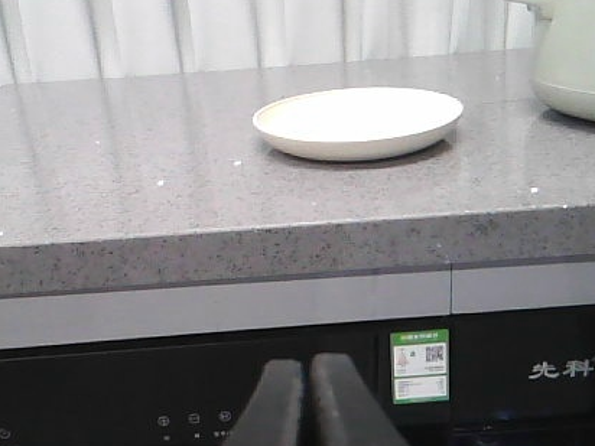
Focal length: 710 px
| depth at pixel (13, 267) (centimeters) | 51.0 |
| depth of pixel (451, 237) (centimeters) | 50.3 |
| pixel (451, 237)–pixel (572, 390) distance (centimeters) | 17.6 |
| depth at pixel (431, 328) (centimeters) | 54.3 |
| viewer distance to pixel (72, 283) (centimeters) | 51.7 |
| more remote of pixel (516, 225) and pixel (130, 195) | pixel (130, 195) |
